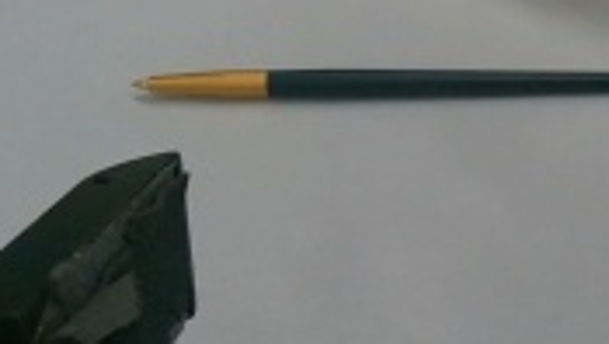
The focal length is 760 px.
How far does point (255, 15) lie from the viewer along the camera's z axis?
0.249 meters

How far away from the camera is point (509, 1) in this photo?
237 millimetres

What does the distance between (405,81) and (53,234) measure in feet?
0.480

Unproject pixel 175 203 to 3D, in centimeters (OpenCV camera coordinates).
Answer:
(-1.5, 0.4, 9.4)

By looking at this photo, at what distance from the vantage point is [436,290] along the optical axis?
17.4 centimetres

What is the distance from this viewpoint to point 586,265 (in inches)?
6.74

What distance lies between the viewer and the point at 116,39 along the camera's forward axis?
25.0 cm

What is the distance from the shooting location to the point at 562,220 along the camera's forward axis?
18.0cm

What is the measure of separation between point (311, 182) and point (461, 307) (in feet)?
0.175

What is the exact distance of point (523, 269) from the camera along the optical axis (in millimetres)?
173

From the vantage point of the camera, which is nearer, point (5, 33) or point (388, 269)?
point (388, 269)

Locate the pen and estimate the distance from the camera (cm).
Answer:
(398,85), 21.3 cm

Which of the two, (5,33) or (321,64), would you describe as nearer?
(321,64)

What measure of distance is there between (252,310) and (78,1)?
142mm

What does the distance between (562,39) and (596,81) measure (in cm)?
2.3

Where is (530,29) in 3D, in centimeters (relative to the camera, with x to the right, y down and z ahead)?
(7.0, -4.4, 22.6)

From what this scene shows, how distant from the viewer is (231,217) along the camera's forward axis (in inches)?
7.74

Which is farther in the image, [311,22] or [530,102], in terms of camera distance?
[311,22]
